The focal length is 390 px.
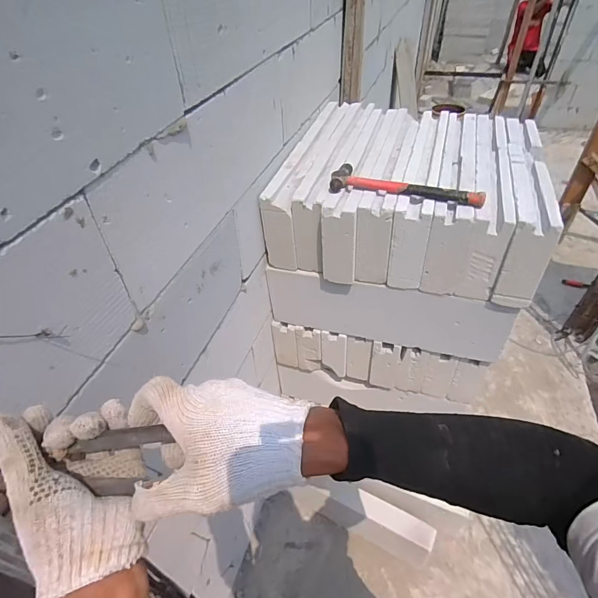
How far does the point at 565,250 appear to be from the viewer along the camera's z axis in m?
2.312

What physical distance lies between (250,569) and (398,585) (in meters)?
0.497

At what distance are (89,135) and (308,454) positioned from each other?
0.389 metres

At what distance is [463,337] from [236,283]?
21.68 inches

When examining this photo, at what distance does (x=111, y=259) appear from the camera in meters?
0.487

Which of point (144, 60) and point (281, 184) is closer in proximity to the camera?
point (144, 60)

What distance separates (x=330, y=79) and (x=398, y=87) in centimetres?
132.8

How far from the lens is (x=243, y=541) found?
1267mm

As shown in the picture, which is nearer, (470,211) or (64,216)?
(64,216)

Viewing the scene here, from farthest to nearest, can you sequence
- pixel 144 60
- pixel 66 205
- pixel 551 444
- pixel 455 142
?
pixel 455 142, pixel 144 60, pixel 66 205, pixel 551 444

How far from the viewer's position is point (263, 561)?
134.9cm

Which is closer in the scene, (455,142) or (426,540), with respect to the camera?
(455,142)

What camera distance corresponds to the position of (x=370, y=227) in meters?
0.809

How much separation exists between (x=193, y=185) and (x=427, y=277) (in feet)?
1.717

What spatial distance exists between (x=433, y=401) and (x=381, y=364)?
20.8cm

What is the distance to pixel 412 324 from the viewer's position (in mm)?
977

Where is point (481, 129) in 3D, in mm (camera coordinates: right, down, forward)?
(478, -444, 1025)

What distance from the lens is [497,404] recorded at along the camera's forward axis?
1726mm

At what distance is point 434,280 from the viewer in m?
0.855

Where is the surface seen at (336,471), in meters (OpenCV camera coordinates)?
(0.026, 0.123, 0.278)

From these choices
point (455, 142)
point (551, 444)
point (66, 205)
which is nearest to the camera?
point (551, 444)

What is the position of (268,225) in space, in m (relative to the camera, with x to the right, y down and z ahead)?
(-0.070, -0.168, 0.900)

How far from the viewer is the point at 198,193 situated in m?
0.639
